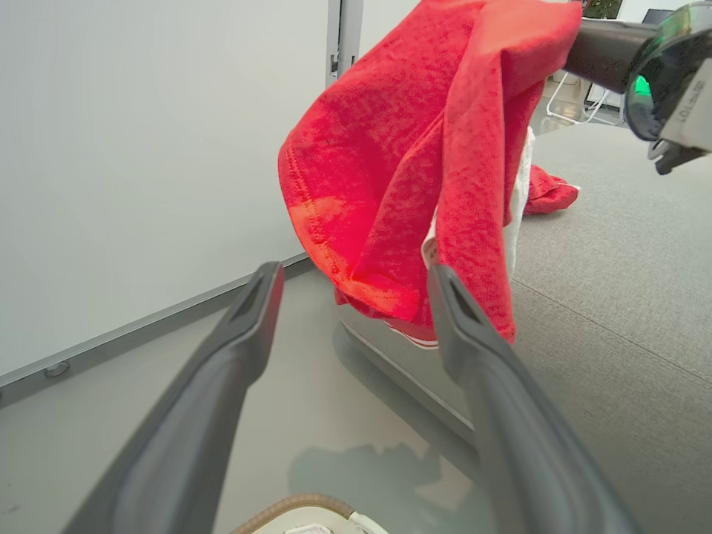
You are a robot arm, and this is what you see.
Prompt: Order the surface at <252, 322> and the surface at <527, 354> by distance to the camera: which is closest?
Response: That would be the surface at <252, 322>.

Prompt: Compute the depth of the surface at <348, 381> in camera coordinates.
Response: 66.9 cm, roughly.

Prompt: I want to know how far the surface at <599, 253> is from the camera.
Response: I'd estimate 42.5 cm.

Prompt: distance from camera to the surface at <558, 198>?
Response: Looks like 45.9 cm.

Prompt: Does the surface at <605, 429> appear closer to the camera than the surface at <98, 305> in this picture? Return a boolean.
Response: True

